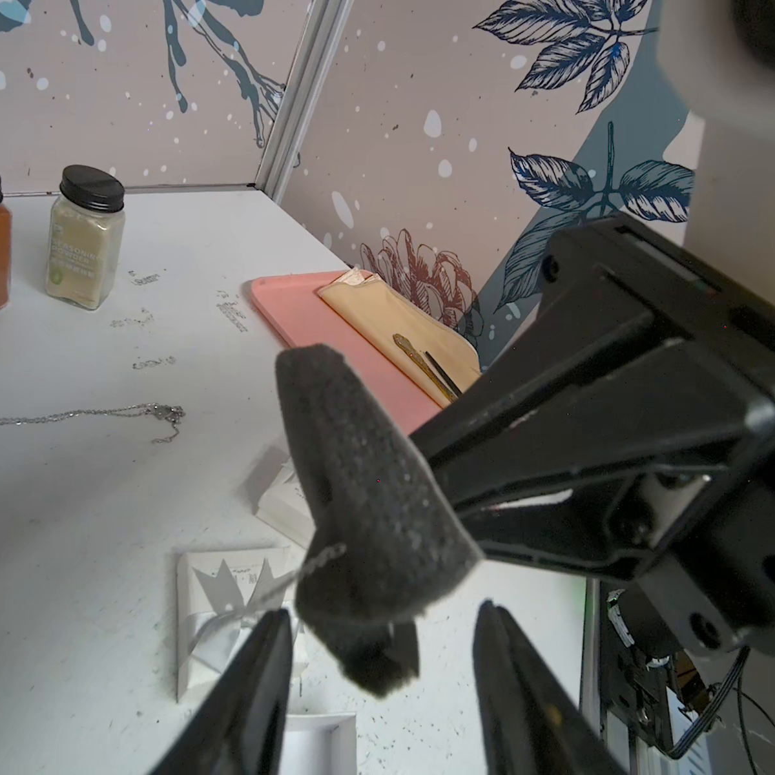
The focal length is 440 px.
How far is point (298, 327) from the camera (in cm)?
53.7
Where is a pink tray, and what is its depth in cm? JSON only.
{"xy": [289, 302], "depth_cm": 56.1}
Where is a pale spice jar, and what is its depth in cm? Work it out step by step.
Position in the image: (86, 214)
Edge pixels: (75, 303), (94, 168)
Apparent span = √((94 - 75)² + (303 - 168)²) = 136 px
Physical span ≈ 11.0 cm
Depth = focal length × physical span / apparent span = 440 × 11.0 / 136 = 35.6 cm
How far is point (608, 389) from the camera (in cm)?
9.1
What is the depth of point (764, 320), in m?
0.09
